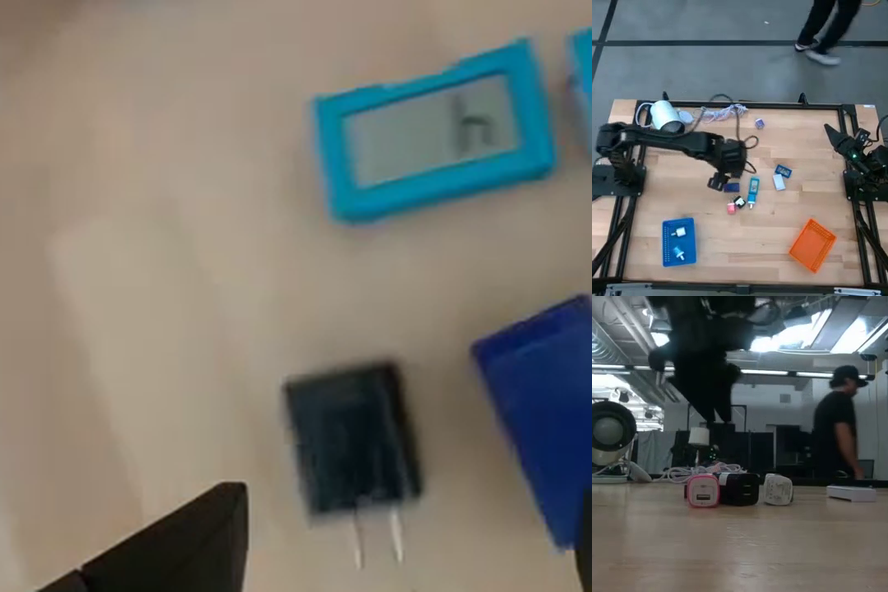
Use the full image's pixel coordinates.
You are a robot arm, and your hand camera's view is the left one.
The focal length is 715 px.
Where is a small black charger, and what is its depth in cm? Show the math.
Position in the image: (352, 436)
Edges: (300, 476), (419, 454)
Size in pixels = √((419 − 300)² + (476 − 454)²) = 121 px
True size ≈ 3.2 cm
Distance = focal length × true size ÷ size in pixels = 715 × 3.2 ÷ 121 = 18.9 cm
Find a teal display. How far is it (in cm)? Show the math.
Position in the image: (430, 131)
Edges: (321, 162), (547, 104)
Size in pixels = √((547 − 321)² + (162 − 104)²) = 233 px
True size ≈ 6.3 cm
Distance = focal length × true size ÷ size in pixels = 715 × 6.3 ÷ 233 = 19.3 cm
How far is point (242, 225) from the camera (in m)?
0.22
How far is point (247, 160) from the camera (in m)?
0.22
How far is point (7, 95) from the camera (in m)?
0.24
